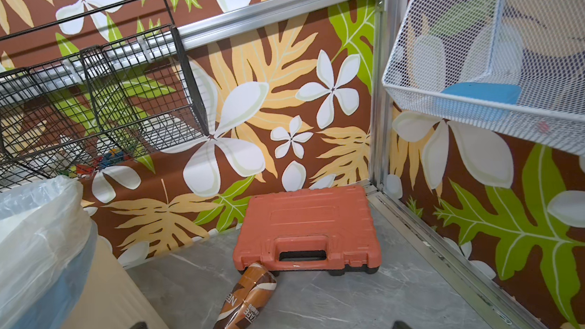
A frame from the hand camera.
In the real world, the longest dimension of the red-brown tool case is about 257 millimeters.
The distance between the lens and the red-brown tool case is 458 millimeters.
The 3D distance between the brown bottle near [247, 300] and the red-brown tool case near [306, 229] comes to 164 millimeters.
